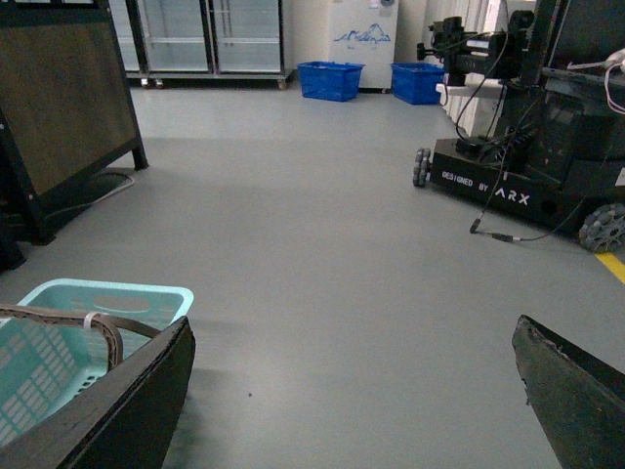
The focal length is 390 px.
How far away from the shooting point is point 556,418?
0.084 meters

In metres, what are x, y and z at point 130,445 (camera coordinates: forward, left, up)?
(0.073, 0.035, -0.039)

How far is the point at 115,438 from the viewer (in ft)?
0.225

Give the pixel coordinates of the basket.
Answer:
[99, 291]

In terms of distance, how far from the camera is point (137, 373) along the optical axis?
7.6cm

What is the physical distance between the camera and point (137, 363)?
0.259ft

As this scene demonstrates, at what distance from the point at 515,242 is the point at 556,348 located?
4.055 feet

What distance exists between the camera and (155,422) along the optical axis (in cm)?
8.1

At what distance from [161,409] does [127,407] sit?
1.3 cm

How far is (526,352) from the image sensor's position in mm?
93

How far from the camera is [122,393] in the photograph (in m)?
0.072

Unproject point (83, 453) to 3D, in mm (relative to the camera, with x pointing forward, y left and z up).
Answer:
(61, 36, -34)

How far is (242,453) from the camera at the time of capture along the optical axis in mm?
637
